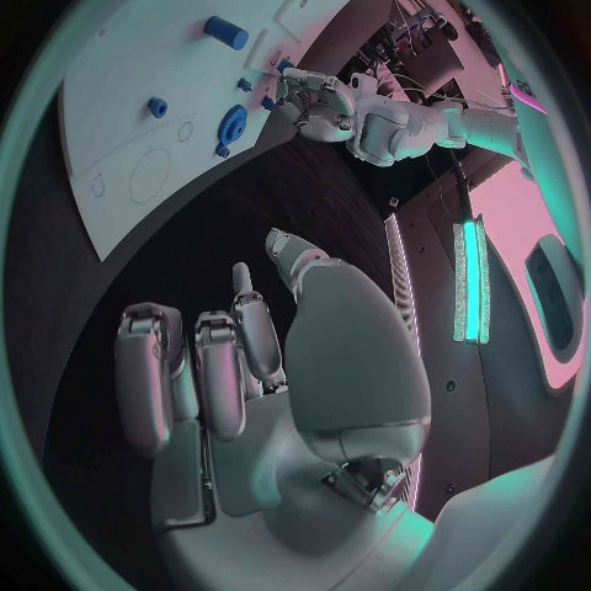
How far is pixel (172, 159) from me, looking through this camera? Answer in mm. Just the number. 155
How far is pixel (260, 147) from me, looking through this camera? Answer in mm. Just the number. 419
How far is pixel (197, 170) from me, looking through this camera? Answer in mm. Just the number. 224
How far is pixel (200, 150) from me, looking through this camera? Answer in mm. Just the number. 195
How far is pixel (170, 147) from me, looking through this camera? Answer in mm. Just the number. 137
